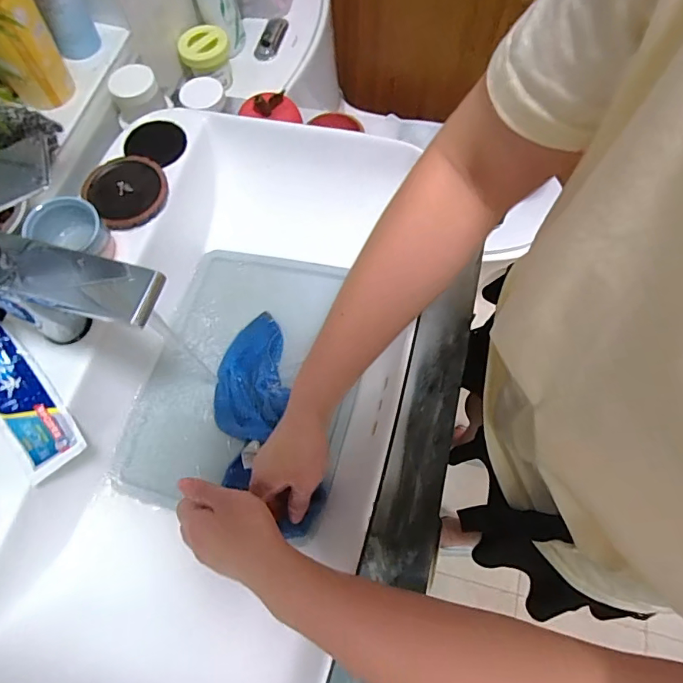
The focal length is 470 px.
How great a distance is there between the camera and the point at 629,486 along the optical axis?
0.806 ft

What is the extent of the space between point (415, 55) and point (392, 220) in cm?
108.5

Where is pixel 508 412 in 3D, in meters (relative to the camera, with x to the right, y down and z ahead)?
(0.149, 0.063, 0.417)

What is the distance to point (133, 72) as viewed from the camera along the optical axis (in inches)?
23.70

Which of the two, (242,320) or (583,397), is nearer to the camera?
(583,397)

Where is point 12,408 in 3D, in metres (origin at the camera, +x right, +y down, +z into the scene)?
(-0.304, 0.062, 0.431)

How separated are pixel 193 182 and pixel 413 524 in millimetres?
481

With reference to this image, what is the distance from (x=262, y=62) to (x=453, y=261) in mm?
750

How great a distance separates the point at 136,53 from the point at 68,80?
118 mm

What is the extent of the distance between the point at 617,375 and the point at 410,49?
1.197m

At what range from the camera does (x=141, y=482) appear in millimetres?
497

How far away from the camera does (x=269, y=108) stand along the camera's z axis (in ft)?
1.996

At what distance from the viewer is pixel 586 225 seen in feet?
0.776

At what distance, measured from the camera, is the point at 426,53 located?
119.7cm

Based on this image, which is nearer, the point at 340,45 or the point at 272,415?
the point at 272,415

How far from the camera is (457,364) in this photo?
51.5 centimetres

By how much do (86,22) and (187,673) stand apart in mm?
791

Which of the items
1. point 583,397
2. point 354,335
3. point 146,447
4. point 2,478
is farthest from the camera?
point 146,447

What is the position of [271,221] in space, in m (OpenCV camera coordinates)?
(-0.094, -0.162, 0.628)

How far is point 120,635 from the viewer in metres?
0.418

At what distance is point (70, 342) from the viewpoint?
1.522ft

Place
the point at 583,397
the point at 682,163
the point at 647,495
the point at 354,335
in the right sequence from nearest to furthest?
the point at 682,163 → the point at 647,495 → the point at 583,397 → the point at 354,335

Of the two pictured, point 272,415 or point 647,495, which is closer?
point 647,495
